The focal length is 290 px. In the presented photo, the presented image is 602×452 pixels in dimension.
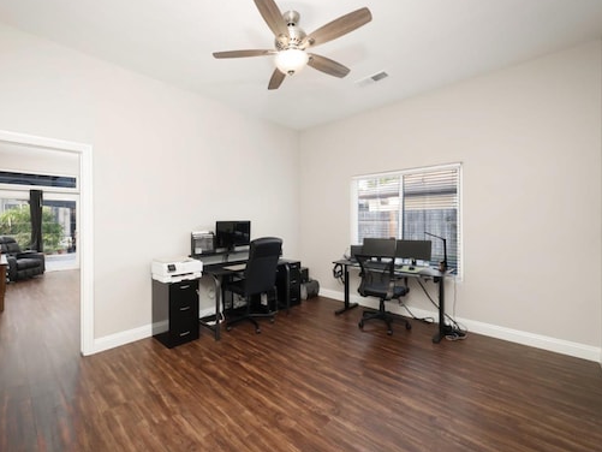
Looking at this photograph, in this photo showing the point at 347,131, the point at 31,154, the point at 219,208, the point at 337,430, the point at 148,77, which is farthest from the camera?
the point at 31,154

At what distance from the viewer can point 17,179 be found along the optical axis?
20.3 ft

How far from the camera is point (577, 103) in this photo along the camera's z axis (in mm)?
3144

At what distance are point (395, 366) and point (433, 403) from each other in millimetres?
552

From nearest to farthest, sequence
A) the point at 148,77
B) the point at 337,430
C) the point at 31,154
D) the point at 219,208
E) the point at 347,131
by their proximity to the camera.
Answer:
the point at 337,430 < the point at 148,77 < the point at 219,208 < the point at 347,131 < the point at 31,154

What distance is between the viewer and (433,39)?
2.80 metres

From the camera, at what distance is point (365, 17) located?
1873 mm

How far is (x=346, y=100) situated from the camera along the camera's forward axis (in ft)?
13.4

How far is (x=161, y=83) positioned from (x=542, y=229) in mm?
4584

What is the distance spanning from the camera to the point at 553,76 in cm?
323

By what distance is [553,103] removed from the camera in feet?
10.7

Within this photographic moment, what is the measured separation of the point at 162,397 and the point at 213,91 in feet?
11.3

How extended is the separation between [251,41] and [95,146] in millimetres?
1921

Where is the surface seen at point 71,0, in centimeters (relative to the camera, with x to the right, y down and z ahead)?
(-180, -176, 200)

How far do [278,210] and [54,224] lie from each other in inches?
277

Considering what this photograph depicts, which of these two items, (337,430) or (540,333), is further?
(540,333)

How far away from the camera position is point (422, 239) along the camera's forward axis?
13.8 feet

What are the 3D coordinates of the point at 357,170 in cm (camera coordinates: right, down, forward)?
(85, -90, 470)

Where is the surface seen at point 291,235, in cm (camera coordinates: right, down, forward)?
(-23, 16, 529)

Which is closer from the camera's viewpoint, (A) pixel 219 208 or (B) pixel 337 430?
(B) pixel 337 430

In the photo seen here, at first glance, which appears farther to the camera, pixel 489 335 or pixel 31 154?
pixel 31 154

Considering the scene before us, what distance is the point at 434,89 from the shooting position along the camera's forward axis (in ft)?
12.8

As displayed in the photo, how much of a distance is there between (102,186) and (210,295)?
198cm
